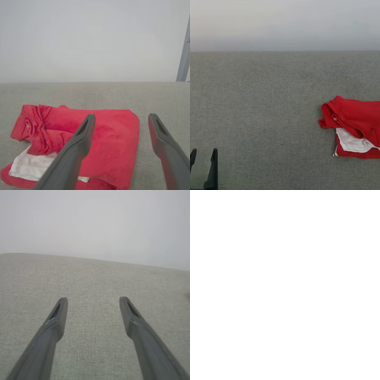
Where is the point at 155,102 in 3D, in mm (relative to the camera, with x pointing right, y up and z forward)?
(150, -20, 303)

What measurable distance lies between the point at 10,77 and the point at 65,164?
0.850 m

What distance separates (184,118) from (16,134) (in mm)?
325

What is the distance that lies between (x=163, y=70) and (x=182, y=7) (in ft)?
0.836

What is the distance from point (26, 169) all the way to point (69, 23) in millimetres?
534

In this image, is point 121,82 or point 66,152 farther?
point 121,82

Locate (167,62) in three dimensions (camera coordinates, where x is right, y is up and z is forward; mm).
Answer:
(325, 150, 545)

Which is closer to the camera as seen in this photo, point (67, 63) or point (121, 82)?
point (121, 82)

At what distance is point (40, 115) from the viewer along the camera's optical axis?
0.869 ft

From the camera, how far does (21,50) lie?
0.676m

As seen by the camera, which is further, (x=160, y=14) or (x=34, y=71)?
(x=34, y=71)

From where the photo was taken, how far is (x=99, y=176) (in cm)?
15.9

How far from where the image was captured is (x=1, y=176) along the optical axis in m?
0.211

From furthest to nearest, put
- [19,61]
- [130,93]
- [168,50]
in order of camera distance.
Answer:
1. [19,61]
2. [168,50]
3. [130,93]

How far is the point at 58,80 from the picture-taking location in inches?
28.70

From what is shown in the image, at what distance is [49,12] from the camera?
551mm

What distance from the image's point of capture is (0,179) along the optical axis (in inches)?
9.16

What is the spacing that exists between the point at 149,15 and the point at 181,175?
0.563 m

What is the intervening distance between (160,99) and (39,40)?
57.7cm

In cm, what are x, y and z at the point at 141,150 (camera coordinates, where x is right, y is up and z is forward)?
(7.9, -9.7, 21.5)

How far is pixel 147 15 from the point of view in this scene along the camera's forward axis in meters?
0.469

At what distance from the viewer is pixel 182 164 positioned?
5.8 centimetres

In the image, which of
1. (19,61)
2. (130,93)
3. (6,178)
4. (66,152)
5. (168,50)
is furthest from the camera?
(19,61)
